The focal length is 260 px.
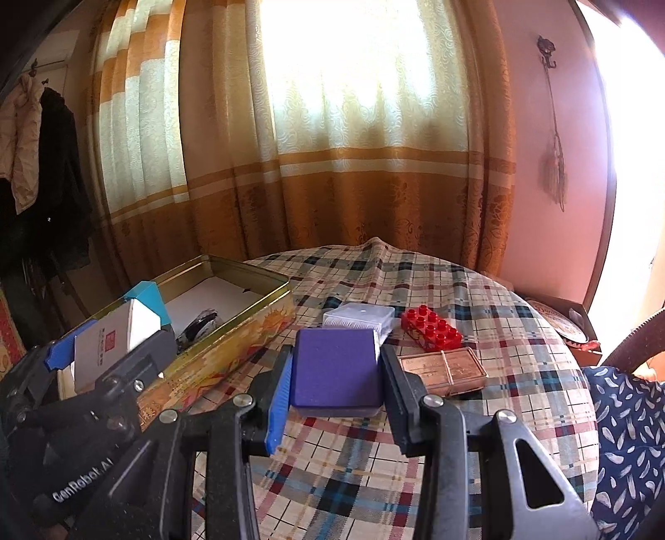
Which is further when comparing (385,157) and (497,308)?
(385,157)

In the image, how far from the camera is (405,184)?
0.577m

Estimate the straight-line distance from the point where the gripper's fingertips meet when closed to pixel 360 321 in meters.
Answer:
0.084

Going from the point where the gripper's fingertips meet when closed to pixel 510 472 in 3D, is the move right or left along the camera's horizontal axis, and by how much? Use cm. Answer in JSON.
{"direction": "right", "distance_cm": 4.4}

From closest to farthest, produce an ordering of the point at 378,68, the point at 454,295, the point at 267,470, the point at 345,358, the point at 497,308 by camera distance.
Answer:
the point at 345,358, the point at 267,470, the point at 497,308, the point at 454,295, the point at 378,68

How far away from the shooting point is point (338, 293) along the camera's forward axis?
33.8cm

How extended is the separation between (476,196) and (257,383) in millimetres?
598

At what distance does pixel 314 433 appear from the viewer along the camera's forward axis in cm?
16.7

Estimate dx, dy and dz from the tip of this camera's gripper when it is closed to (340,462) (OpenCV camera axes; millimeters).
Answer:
(2, 83, 15)

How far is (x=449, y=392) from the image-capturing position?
0.174 meters

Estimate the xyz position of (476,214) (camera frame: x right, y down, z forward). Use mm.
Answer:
(332, -169, 520)

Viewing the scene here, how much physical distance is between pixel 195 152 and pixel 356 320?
28.63 inches

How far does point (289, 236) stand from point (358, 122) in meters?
0.379

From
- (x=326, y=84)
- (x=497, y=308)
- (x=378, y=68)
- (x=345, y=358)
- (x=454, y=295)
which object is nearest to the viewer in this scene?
(x=345, y=358)

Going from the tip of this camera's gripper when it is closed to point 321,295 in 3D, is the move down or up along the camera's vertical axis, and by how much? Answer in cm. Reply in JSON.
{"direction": "up", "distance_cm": 2.5}

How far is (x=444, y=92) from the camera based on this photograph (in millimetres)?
447

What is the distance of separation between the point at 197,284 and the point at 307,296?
0.610ft

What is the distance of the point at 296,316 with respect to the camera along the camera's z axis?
0.304 meters

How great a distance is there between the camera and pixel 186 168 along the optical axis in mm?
621

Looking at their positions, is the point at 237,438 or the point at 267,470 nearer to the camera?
the point at 237,438

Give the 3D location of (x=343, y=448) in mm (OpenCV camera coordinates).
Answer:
(6, 114, 154)

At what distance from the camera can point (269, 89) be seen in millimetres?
546

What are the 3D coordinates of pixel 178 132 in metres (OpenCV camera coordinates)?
(-0.572, -0.561, 0.671)

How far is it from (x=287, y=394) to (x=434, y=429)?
2.20 inches

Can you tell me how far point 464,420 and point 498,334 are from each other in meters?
0.210

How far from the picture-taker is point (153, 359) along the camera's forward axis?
94 mm

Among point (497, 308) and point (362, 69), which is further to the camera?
point (362, 69)
